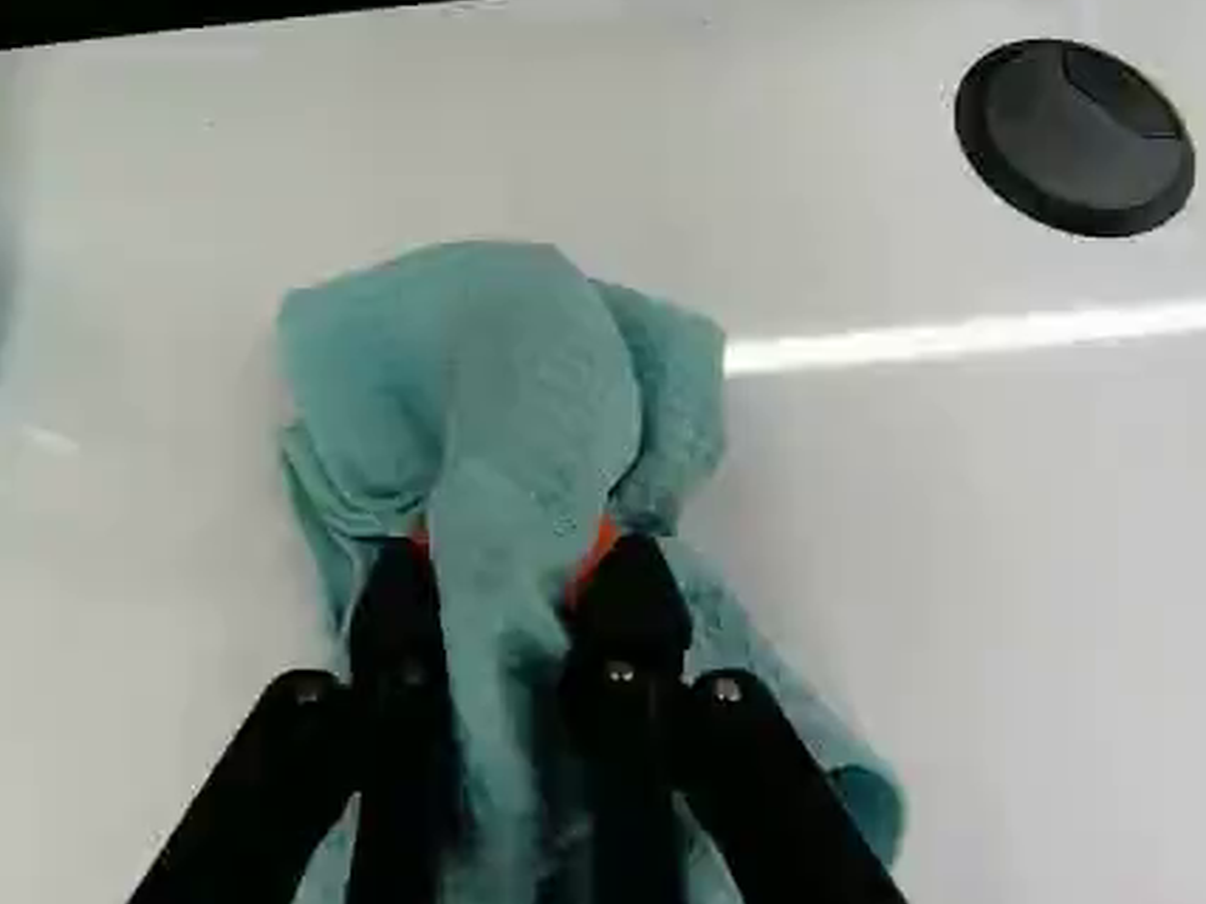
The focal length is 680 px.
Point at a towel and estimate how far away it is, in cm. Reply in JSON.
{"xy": [495, 394], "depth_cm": 13.9}
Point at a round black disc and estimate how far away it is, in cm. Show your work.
Location: (1066, 131)
Endpoints: (963, 82), (1188, 195)
Size in the image = √((1188 - 963)² + (195 - 82)²) = 252 px
Real size ≈ 9.1 cm
Distance = focal length · real size / size in the image = 680 · 9.1 / 252 = 24.6 cm
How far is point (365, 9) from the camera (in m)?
0.27
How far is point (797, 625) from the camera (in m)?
0.20
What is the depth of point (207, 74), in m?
0.27
